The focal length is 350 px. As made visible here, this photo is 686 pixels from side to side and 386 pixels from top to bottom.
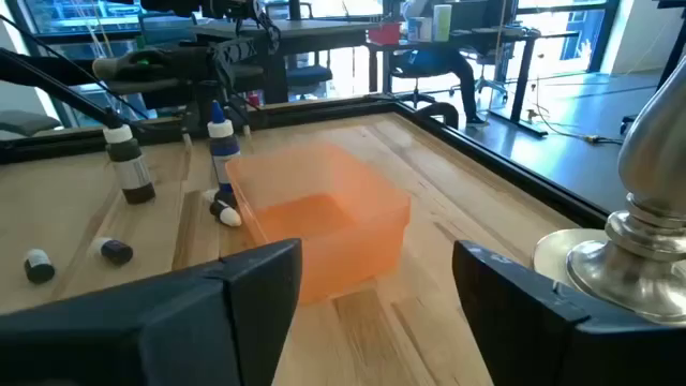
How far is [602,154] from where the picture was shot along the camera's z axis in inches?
94.93

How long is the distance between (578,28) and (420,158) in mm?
4500

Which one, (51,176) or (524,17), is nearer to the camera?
(51,176)

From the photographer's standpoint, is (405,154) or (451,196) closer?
(451,196)

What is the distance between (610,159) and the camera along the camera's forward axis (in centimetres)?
235.5

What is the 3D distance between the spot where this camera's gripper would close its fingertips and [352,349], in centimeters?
15.9

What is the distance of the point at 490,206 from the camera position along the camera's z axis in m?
0.40

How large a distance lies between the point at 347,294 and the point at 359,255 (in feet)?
0.12

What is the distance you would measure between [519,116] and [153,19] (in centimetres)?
301.4

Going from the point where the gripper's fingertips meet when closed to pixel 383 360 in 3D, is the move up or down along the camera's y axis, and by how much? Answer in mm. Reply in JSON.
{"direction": "down", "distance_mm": 93}

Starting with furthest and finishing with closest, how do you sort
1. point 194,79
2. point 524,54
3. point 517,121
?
point 517,121, point 524,54, point 194,79

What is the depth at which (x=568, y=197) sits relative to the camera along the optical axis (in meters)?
0.38

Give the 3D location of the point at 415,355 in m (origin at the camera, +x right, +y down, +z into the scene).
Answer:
(0.044, 0.109, 0.234)

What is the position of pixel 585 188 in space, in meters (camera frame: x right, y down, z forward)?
(1.373, -0.034, 2.011)

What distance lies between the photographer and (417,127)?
0.65 m

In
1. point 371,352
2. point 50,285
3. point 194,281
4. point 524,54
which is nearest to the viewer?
point 194,281

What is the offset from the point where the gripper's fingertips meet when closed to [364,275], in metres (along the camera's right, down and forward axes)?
(0.002, 0.051, 0.187)

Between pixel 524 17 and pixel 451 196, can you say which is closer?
pixel 451 196

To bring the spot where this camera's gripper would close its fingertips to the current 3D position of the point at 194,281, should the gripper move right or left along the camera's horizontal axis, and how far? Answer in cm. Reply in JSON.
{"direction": "left", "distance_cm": 3.8}

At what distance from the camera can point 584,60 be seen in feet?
13.09

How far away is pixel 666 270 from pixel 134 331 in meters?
0.29

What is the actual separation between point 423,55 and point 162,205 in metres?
2.60

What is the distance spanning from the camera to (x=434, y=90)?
10.997 feet

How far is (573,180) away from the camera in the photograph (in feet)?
6.87

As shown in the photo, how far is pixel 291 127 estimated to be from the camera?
26.68 inches

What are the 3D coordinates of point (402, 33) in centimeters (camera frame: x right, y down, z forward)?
(34.4, -106.5, 230.0)
